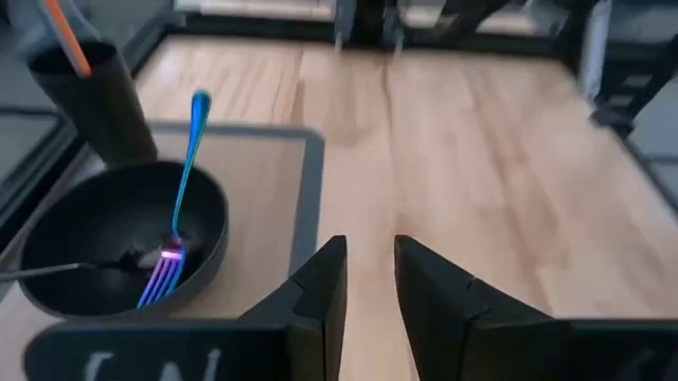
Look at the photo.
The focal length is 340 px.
Give the horizontal offset in the image from the fingertips to the fork.
(1) 6.5 inches right
(2) 6.5 inches left
2
Homework: given the wrist camera view, must the robot's hand move up or down to point directly at the straw?
(1) down
(2) up
2
gripper-frame offset to the cup?
(1) 9.6 inches right, then 0.9 inches down, then 9.5 inches forward
(2) 9.6 inches right, then 0.9 inches up, then 9.5 inches forward
(3) 9.6 inches left, then 0.9 inches up, then 9.5 inches forward
(4) 9.6 inches left, then 0.9 inches down, then 9.5 inches forward
3
Along the approach direction, how far must the gripper still advance to reach the fork?
(1) 2.9 inches
(2) 1.9 inches
(3) 6.9 inches
(4) 4.5 inches
3
Do you know how far the fingertips are from the bowl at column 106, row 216?
(1) 11.8 inches
(2) 22.5 inches
(3) 81.8 inches
(4) 42.9 inches
1
